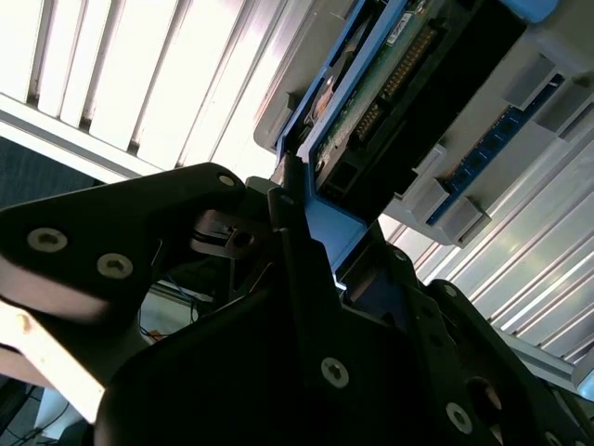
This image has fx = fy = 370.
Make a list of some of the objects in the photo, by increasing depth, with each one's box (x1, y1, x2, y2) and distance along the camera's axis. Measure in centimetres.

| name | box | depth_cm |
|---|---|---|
| green circuit board | [316, 0, 444, 173] | 11.7 |
| blue RAM module | [427, 74, 564, 225] | 26.1 |

